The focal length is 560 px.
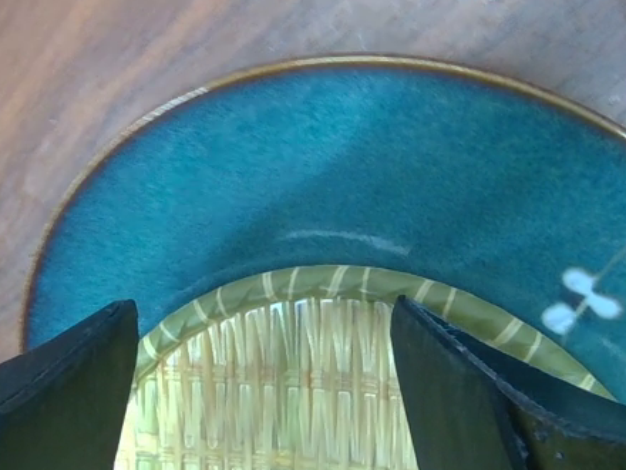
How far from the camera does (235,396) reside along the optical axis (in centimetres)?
16.6

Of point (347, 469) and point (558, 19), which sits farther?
point (347, 469)

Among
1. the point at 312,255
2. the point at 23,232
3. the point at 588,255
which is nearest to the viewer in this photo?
the point at 588,255

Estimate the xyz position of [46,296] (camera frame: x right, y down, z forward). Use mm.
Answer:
(-80, 19, 162)

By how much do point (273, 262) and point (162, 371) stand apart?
0.172ft

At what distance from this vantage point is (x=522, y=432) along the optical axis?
0.07 metres

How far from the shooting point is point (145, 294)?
0.524 ft

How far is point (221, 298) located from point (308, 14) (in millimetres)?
81

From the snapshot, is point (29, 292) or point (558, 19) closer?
point (558, 19)

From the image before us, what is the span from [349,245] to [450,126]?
1.60 inches

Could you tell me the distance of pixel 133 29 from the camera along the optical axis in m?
0.16

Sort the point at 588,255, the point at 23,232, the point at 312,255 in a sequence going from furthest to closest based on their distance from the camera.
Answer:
the point at 23,232, the point at 312,255, the point at 588,255

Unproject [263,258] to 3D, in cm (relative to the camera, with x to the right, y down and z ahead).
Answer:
(-1.3, 0.6, 15.1)

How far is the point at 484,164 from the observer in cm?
12.3

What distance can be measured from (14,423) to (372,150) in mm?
90

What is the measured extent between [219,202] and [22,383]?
0.233ft

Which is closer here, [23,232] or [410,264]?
[410,264]

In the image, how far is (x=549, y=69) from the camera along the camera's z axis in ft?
0.47

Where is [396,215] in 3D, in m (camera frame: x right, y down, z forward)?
(0.020, -0.005, 0.137)

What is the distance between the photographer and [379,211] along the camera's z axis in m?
0.14

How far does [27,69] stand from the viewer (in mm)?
176

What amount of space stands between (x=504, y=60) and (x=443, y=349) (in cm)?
7.8

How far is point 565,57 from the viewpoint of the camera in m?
0.14
